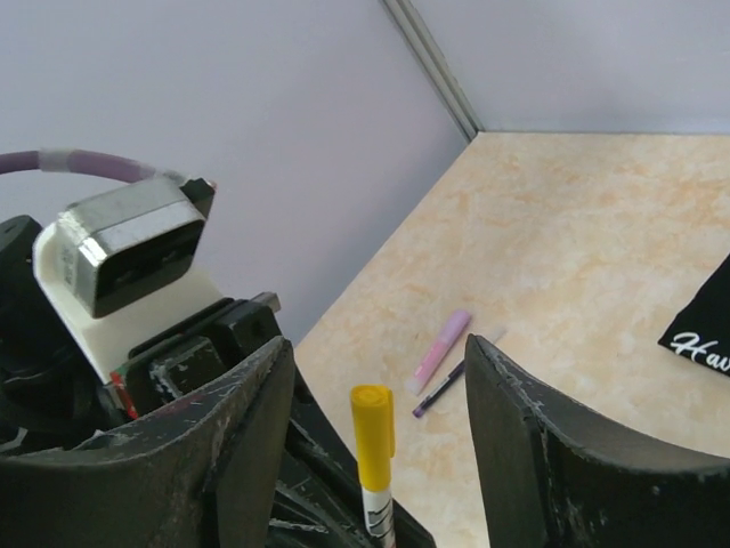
Prompt: Seen from the camera, which is farther off, the surface at x=228, y=71 or the surface at x=134, y=442?
Response: The surface at x=228, y=71.

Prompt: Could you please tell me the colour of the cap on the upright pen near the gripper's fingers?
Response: Yellow

Prompt: Which object, the surface at x=364, y=139 or the pale pink pen near x=439, y=349, has more distance to the camera?
Response: The surface at x=364, y=139.

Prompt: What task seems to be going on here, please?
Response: A robot gripper seems to be picking up or holding a pen, with other pens lying nearby.

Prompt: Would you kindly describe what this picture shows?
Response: A dark gripper is seen close up with an upright pen between its fingers, above a mottled beige surface where two other pens and a black item with white lettering lie beside pale walls.

Prompt: How far is the thin dark pen near x=439, y=387 located from the pale pink pen near x=439, y=349?
Response: Approx. 4.8 centimetres.

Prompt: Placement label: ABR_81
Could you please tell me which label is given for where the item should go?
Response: ABR_81

Prompt: What depth would a depth sensor at the camera report for the thin dark pen near x=439, y=387?
Response: Approx. 55.7 centimetres.

